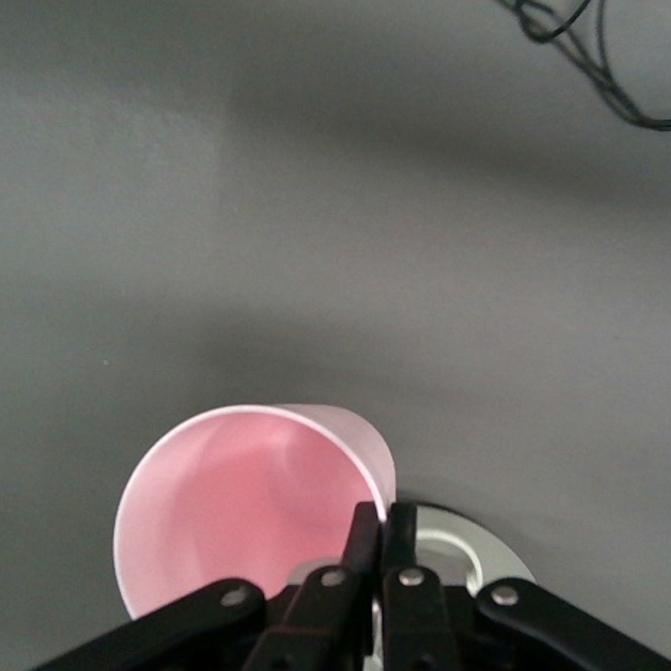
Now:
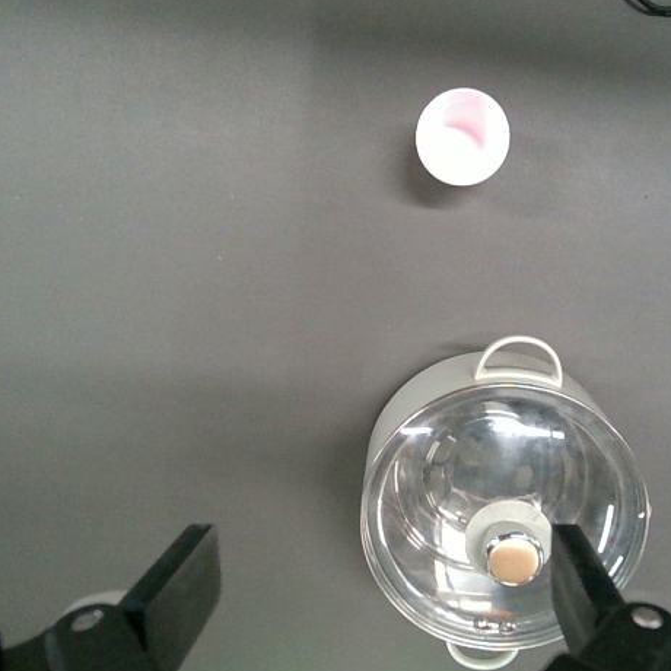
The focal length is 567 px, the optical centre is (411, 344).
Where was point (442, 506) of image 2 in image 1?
out of view
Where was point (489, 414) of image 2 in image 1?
hidden
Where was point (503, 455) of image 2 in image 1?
hidden
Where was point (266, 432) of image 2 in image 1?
hidden
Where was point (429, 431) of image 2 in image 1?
hidden
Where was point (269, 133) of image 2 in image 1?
[170, 224]
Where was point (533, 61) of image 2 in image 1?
[493, 168]
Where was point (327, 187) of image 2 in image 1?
[236, 293]
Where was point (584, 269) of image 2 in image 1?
[535, 414]
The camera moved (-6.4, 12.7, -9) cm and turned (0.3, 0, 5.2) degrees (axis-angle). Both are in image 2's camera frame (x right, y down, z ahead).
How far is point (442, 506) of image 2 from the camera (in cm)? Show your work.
In image 1: out of view, so can't triangulate
Depth ≈ 57.6 cm
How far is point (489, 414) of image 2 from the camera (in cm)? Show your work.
In image 1: hidden, so can't triangulate
Depth ≈ 55.9 cm
